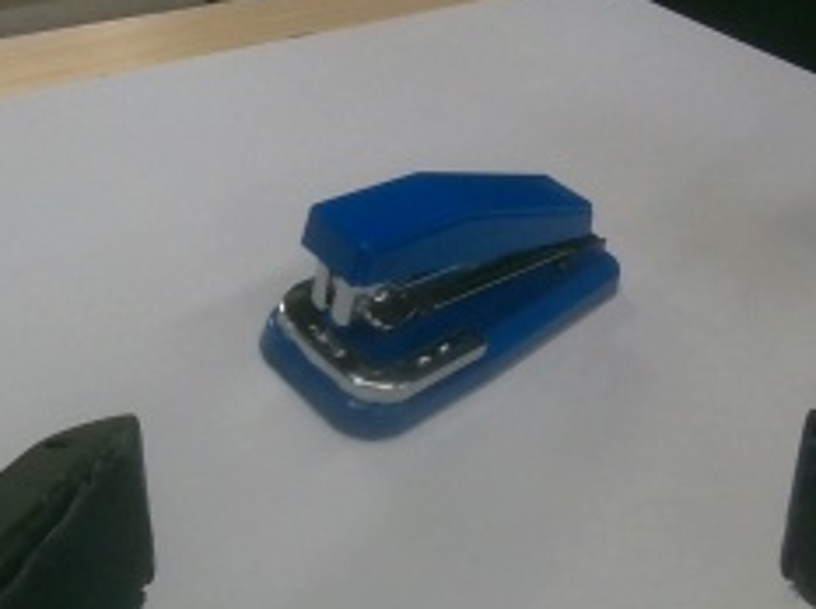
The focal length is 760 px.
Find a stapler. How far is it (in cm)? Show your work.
Location: (467, 264)
Edge pixels: (368, 191), (488, 372)
Size in the image = √((488 - 368)² + (372 - 191)²) = 217 px
True size ≈ 6.6 cm
Depth = focal length × true size / size in the image = 760 × 6.6 / 217 = 23.1 cm
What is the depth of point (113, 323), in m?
0.234
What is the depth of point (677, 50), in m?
0.480
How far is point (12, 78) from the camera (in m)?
0.337
